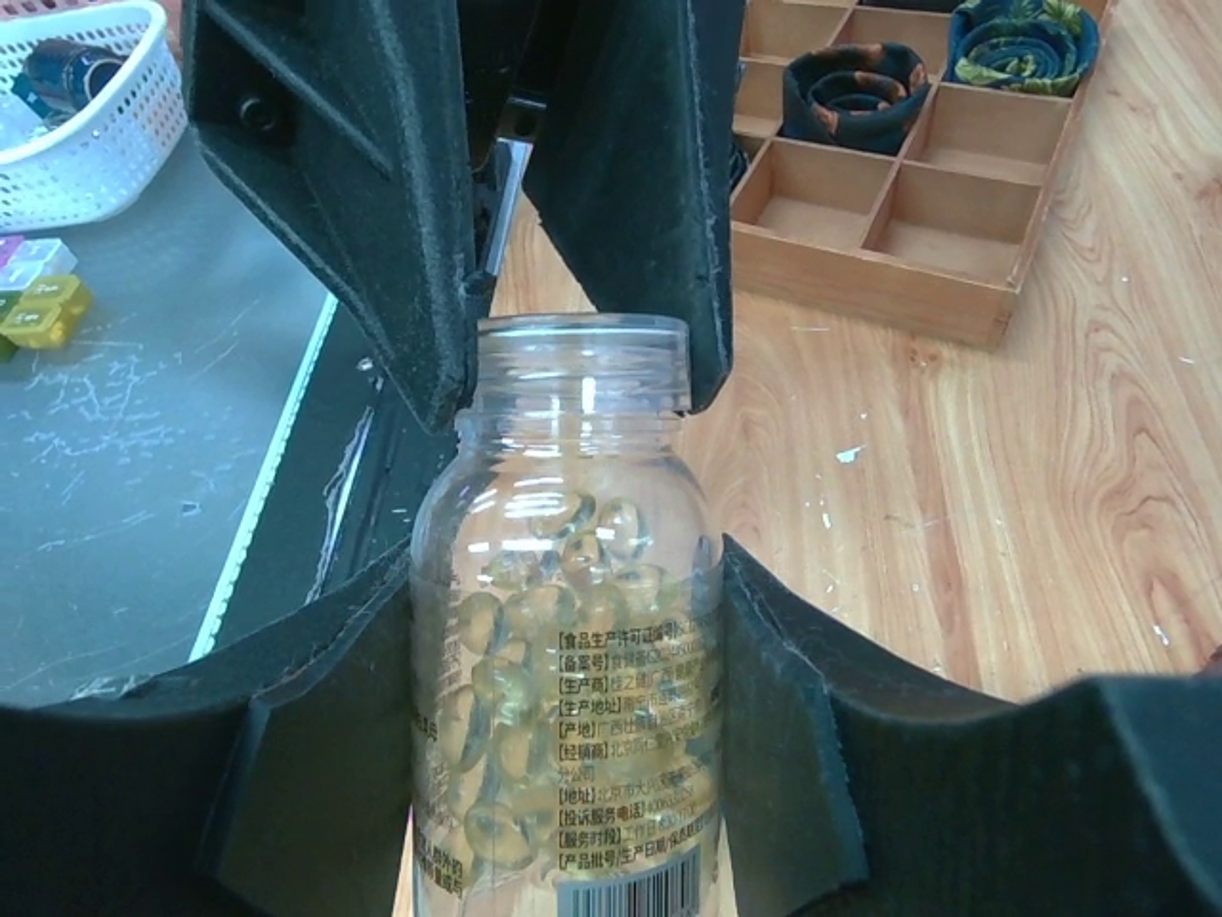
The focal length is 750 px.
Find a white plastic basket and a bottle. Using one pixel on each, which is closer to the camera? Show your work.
White plastic basket: pixel (86, 170), depth ≈ 60.2 cm
Bottle: pixel (566, 543), depth ≈ 9.9 cm
Compare the depths: 9.9 < 60.2
Closer to the camera: bottle
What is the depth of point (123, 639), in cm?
41.3
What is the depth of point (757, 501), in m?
0.398
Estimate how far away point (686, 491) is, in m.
0.111
